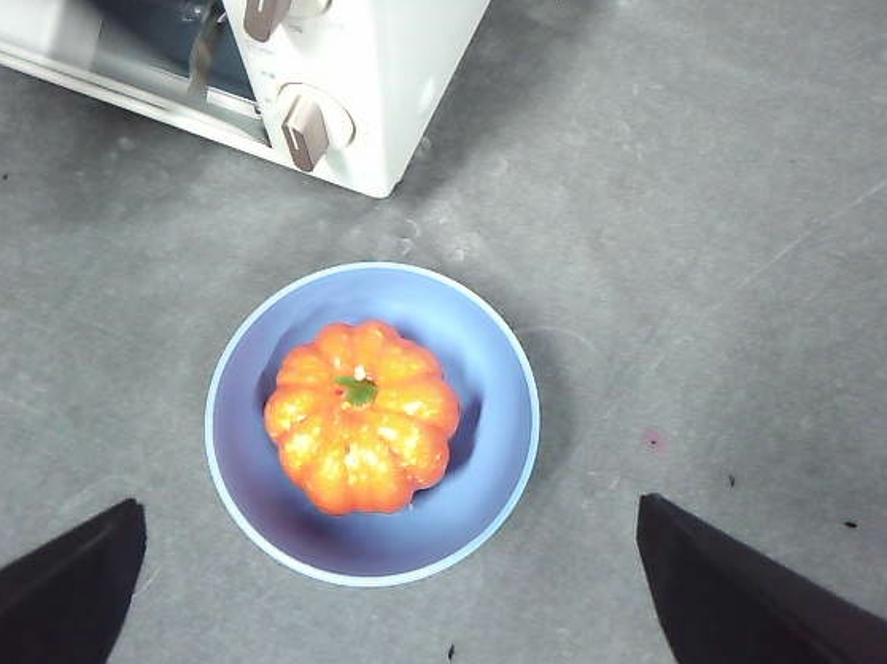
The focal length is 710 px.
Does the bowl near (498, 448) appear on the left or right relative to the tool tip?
right
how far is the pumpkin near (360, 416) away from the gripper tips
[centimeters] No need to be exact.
16
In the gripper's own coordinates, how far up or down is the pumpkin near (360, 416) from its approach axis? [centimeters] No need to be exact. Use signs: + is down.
6
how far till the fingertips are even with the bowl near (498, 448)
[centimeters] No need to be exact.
17
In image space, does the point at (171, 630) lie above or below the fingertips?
below
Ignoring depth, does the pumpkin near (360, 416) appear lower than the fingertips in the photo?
no
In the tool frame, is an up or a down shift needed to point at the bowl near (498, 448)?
down
